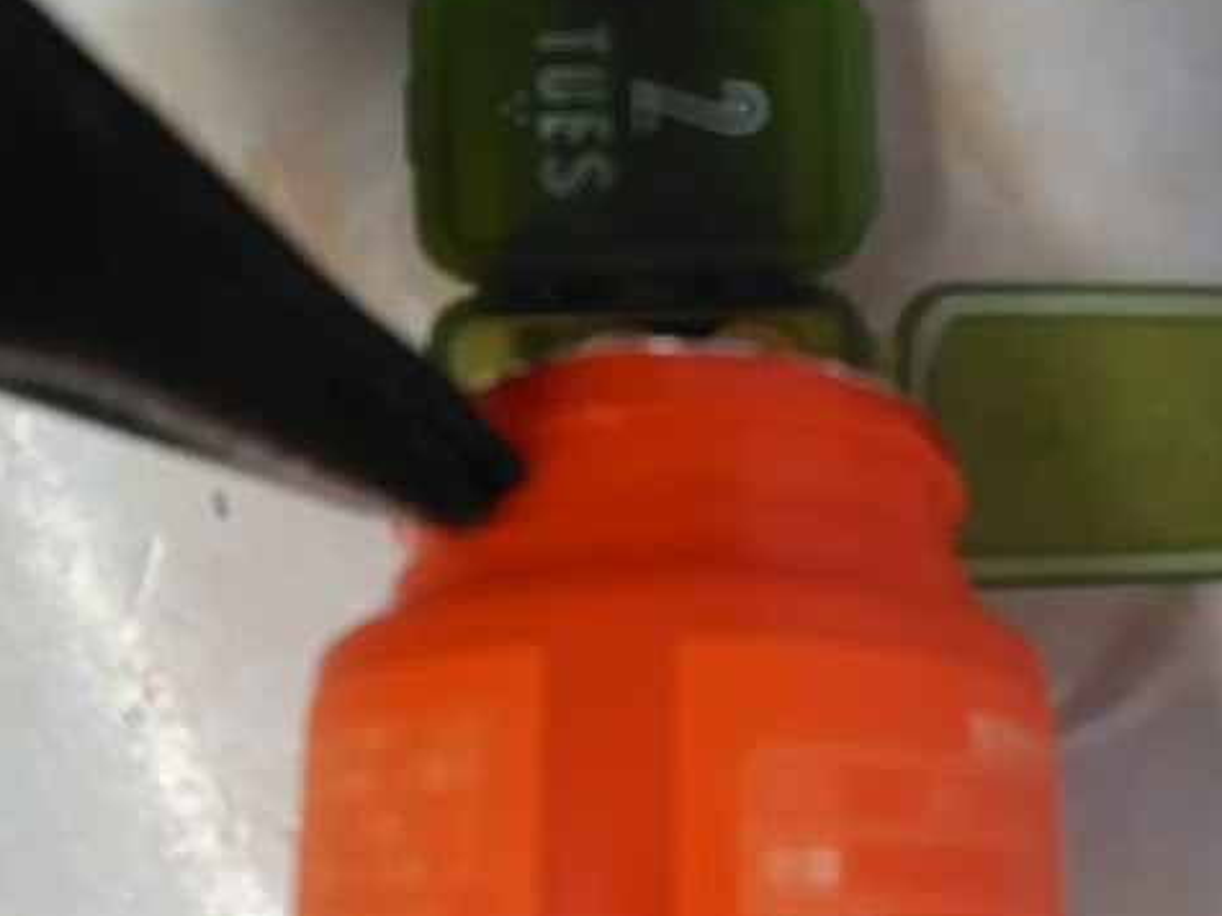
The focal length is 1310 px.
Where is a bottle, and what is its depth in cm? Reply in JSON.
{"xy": [685, 798], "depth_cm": 6.5}
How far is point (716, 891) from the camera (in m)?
0.063
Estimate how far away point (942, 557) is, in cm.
8.5
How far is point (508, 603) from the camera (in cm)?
7.1
